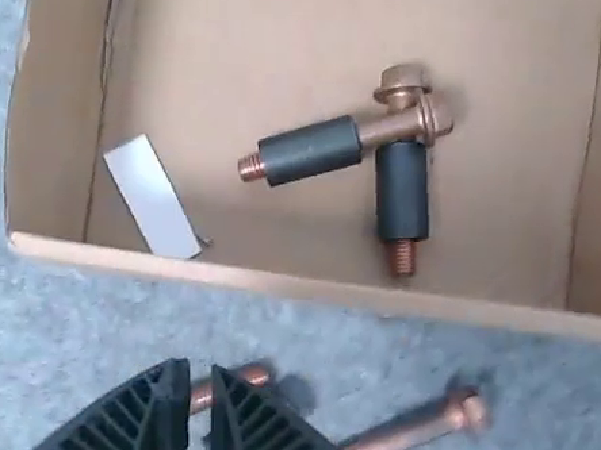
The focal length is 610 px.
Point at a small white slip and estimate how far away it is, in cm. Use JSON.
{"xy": [150, 199], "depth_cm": 23.2}
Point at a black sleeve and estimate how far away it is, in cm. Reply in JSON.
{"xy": [316, 153], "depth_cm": 21.4}
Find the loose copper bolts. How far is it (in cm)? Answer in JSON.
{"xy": [410, 429], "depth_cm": 21.7}
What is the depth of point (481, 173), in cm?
23.1
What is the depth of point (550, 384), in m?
0.225
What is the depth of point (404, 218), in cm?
21.5
